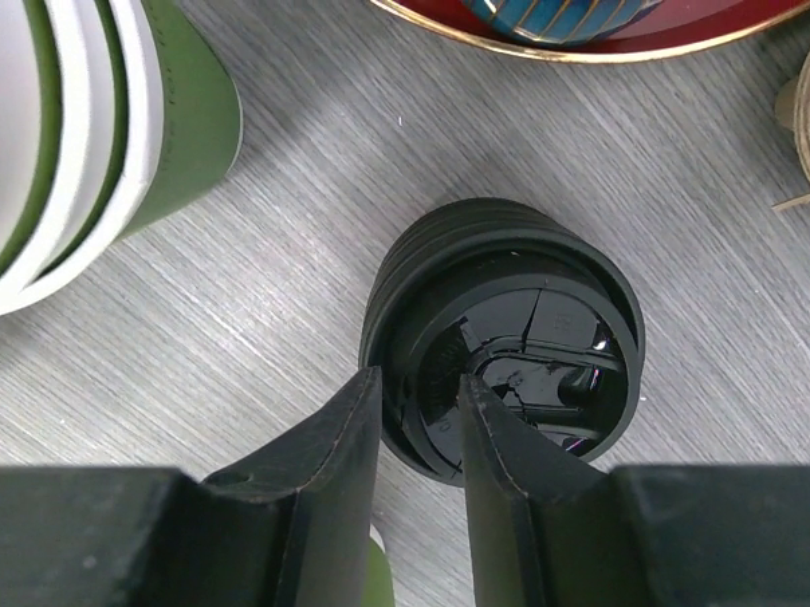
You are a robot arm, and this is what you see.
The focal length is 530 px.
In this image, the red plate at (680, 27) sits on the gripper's right.
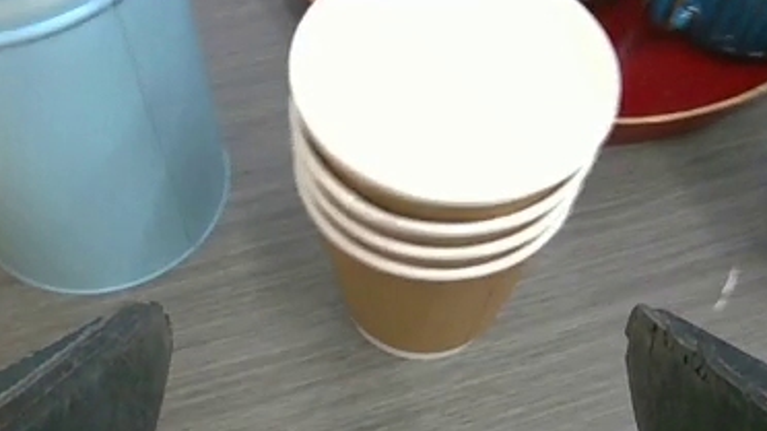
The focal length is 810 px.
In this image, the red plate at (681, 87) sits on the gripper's right.
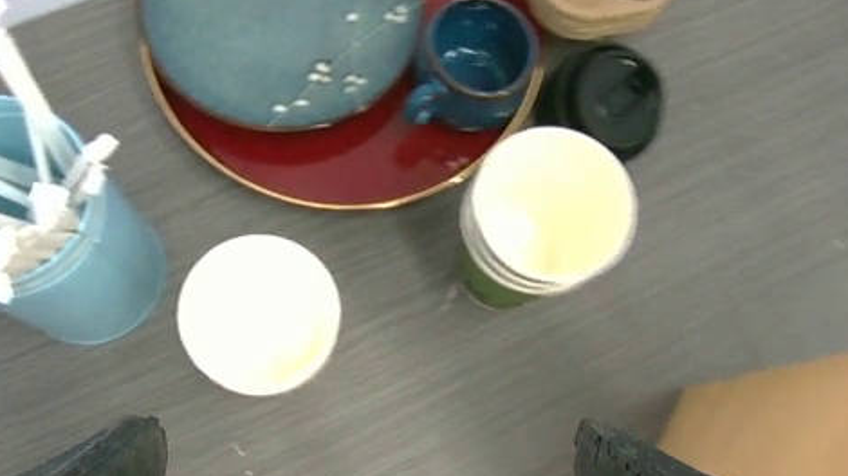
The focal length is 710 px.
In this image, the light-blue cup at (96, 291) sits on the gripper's left.
